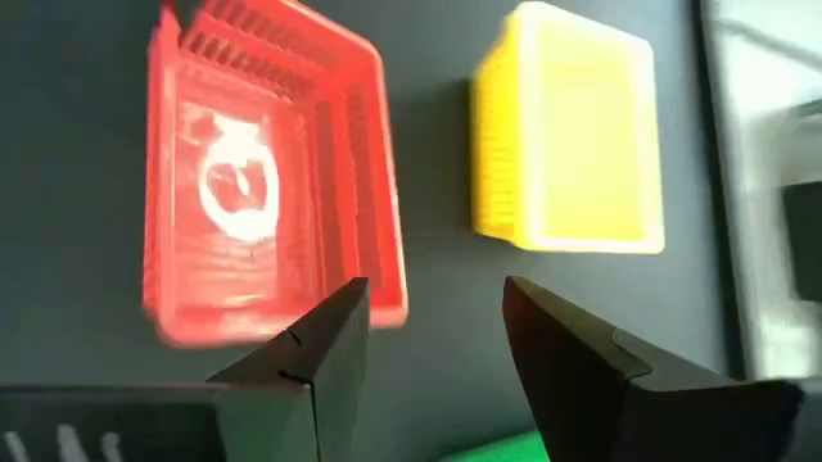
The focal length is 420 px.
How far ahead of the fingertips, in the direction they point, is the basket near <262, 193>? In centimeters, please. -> about 13.4 centimeters
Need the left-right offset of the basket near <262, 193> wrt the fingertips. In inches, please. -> 3.7 inches to the left
